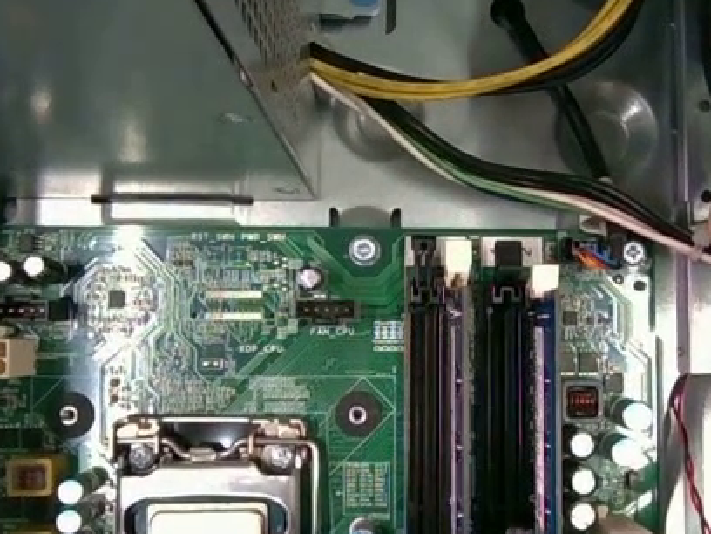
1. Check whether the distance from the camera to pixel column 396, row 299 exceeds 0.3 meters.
no
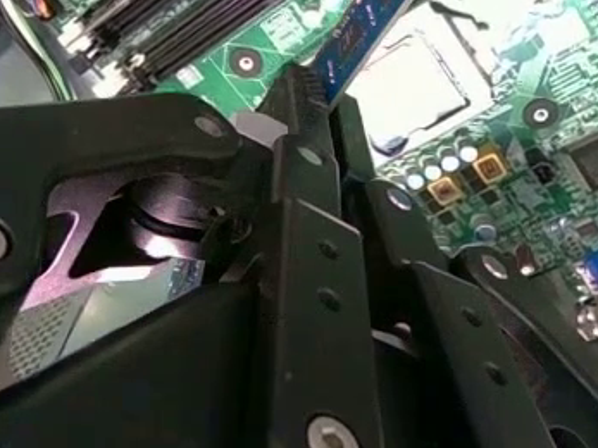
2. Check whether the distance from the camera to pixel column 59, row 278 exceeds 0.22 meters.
no
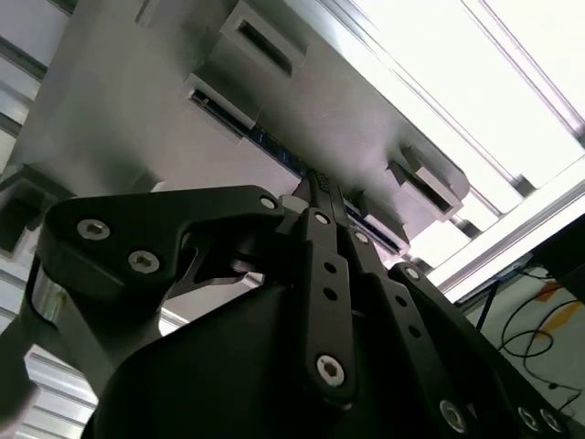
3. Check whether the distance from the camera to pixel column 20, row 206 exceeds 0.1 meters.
yes
